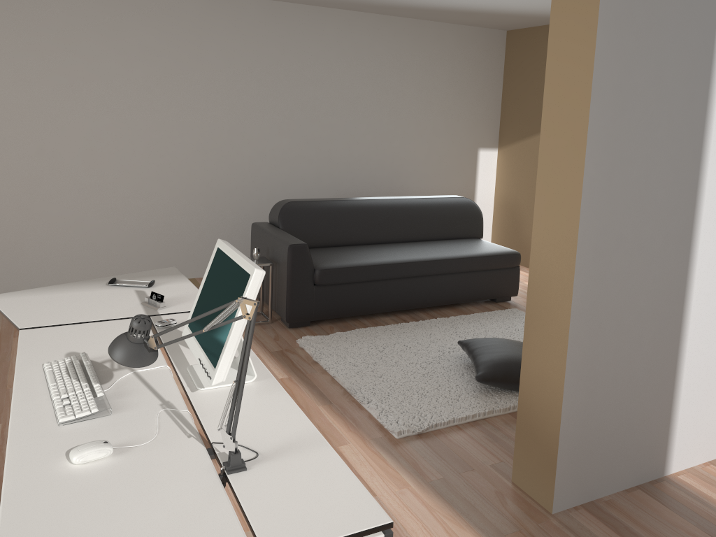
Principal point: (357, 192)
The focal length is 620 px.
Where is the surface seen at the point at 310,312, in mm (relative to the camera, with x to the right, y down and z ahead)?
(-357, 892, 4584)

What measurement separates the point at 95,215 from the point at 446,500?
3964 millimetres

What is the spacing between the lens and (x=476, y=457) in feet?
9.70

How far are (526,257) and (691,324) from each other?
4.03 meters

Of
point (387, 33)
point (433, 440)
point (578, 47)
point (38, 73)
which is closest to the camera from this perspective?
point (578, 47)

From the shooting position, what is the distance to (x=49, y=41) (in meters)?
5.01

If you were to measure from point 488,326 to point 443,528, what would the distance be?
2.41 meters

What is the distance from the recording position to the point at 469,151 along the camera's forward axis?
7046 mm

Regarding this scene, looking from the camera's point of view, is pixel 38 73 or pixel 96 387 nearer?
pixel 96 387

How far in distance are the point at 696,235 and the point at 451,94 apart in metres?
4.32

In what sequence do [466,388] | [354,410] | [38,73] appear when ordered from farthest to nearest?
[38,73]
[466,388]
[354,410]

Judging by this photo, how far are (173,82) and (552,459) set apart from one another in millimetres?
4352

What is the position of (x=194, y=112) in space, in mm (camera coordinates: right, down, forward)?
(-1492, -729, 5599)

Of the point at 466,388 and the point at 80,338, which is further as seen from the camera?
the point at 466,388

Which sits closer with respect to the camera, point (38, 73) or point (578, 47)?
point (578, 47)

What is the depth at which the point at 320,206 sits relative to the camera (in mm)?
5298

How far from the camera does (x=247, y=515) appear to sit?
140 centimetres

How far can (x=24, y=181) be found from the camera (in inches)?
199

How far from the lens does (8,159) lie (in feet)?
16.4

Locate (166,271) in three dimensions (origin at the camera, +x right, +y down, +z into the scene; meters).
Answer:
(-1.06, 0.44, 3.41)

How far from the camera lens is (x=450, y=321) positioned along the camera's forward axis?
15.7 ft

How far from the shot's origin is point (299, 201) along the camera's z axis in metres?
5.27

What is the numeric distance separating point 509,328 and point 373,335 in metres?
1.08
